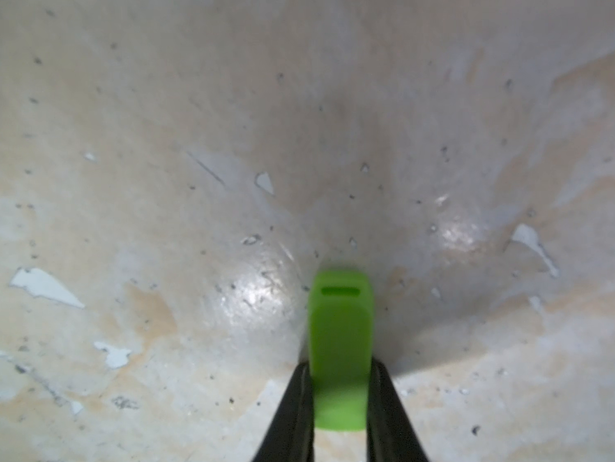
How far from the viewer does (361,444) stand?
10.5cm

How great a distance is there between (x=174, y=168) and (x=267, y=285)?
0.037m

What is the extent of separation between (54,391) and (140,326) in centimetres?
5.0

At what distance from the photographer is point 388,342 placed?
0.274ft

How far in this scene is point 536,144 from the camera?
5.8cm

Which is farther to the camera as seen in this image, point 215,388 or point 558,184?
point 215,388

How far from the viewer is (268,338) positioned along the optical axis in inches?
3.46

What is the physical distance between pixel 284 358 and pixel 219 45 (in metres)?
0.081

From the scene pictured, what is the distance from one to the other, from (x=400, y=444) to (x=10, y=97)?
0.369ft

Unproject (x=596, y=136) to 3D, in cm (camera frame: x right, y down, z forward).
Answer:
(6.5, -2.0, 5.6)

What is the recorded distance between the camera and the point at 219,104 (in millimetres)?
62

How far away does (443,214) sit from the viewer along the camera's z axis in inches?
2.60

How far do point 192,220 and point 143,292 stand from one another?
0.096ft

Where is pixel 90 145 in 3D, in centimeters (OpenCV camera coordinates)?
(-5.1, -1.9, 7.0)

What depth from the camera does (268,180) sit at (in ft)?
0.223

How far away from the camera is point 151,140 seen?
6.8 cm

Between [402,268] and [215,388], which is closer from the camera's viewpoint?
[402,268]

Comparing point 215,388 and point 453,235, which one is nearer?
point 453,235

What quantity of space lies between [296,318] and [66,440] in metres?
0.115

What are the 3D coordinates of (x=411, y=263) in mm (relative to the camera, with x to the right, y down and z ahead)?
(28, 8, 72)

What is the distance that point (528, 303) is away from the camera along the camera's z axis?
0.247 feet
